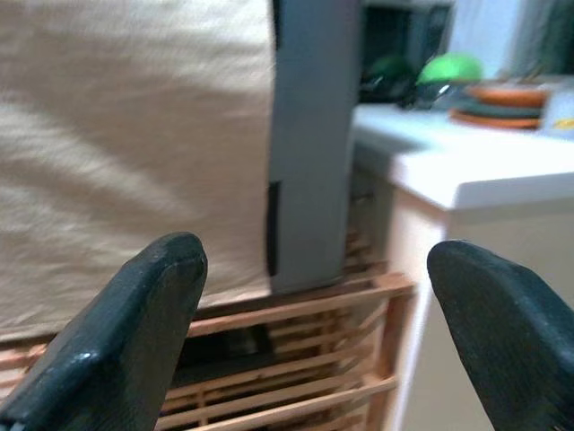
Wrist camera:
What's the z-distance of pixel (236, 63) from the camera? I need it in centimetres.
29.0 cm

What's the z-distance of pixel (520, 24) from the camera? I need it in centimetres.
93.4 cm

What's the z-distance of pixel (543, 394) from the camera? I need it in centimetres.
6.1 cm

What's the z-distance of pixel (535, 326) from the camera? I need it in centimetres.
6.3 cm

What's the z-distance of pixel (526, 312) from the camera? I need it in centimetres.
6.5 cm

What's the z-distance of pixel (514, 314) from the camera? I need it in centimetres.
6.8 cm

